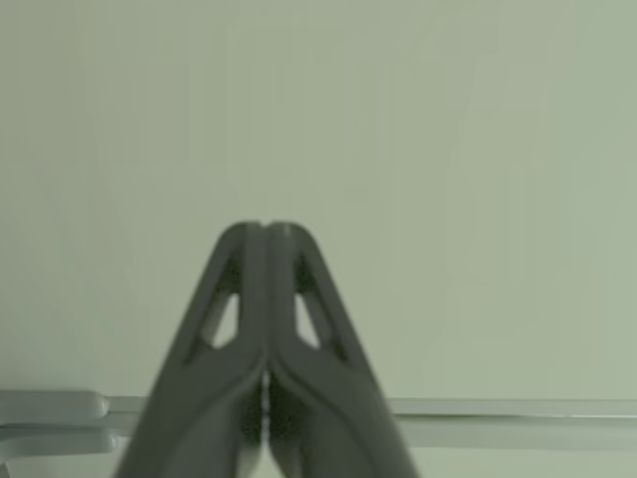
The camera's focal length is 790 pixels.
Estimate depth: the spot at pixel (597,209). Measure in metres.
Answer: 0.768
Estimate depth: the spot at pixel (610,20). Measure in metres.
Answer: 0.651
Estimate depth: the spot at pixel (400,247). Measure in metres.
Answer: 0.803
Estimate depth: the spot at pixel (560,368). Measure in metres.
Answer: 0.902
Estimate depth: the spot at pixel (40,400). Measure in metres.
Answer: 0.937
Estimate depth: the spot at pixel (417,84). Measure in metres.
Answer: 0.693
